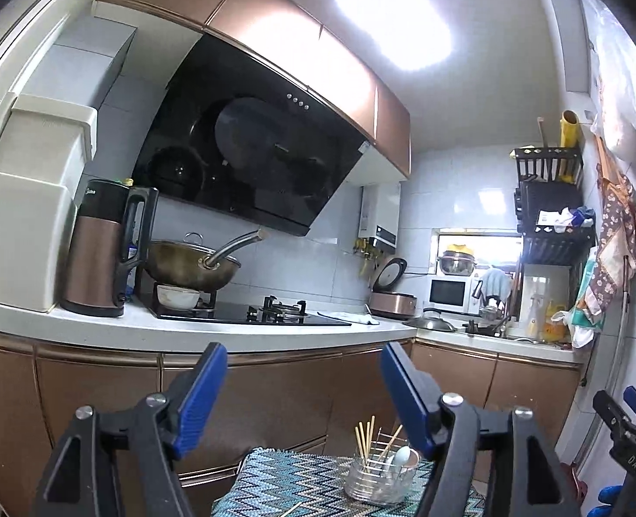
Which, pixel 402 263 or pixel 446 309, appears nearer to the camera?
pixel 446 309

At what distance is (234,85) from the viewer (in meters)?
0.739

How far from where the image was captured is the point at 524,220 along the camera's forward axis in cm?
103.3

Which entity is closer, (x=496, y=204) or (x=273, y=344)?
(x=273, y=344)

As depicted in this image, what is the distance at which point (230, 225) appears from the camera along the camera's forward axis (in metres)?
1.145

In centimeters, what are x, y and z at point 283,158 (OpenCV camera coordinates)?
(-12.5, -38.0, 96.0)

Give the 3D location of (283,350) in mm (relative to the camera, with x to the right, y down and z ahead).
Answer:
(-86, 227, 635)

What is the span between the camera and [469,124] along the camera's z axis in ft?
4.994

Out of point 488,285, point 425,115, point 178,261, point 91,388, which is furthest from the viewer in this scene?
point 425,115

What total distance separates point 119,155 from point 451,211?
2.034 metres

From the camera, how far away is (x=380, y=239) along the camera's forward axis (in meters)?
1.782

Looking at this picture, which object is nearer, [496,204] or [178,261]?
[178,261]

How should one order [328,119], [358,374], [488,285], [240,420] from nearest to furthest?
[240,420] → [358,374] → [328,119] → [488,285]

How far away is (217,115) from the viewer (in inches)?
29.56

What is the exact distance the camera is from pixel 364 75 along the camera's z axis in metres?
1.188

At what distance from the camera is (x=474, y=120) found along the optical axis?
4.805ft

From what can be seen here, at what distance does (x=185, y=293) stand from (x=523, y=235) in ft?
4.418

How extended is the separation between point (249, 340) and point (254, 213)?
0.721 m

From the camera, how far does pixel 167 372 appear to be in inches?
16.84

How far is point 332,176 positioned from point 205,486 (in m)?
1.266

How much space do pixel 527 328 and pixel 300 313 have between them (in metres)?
1.379

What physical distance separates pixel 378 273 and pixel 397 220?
456mm

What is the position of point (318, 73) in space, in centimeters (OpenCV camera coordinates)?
(1.1, -77.9, 93.7)
